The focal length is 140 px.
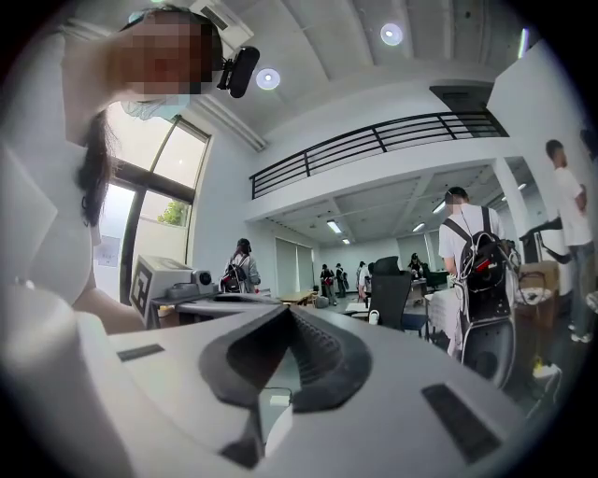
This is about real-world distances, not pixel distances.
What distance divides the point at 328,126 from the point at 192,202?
3.28m

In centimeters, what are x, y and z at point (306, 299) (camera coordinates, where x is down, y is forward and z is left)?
(178.7, 386.2, -29.7)

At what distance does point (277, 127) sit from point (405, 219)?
491.0 centimetres

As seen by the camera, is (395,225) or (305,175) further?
(395,225)

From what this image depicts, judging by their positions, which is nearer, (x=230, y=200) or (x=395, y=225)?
(x=230, y=200)

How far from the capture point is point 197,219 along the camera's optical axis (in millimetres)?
2142

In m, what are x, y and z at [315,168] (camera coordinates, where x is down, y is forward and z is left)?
(-1.377, 2.630, -0.392)

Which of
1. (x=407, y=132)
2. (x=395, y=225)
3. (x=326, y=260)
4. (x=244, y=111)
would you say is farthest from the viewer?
(x=326, y=260)

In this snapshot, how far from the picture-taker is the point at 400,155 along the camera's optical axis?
1715mm

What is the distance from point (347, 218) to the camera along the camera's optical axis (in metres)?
3.93

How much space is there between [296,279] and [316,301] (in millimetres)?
974

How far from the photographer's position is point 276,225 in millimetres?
4081

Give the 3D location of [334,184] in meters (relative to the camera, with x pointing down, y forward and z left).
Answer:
(-0.887, 2.222, -0.655)

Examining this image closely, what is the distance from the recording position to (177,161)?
208.7cm

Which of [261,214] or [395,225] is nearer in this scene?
[261,214]

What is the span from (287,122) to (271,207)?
255.8cm

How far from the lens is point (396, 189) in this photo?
249.2 cm

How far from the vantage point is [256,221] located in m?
3.44

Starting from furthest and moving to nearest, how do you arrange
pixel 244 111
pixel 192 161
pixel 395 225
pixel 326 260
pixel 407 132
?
pixel 326 260, pixel 395 225, pixel 244 111, pixel 192 161, pixel 407 132

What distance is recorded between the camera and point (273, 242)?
12.765 ft

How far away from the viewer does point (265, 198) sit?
2934 mm

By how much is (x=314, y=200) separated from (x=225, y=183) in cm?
192.9

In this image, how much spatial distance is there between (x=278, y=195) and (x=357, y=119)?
2428mm
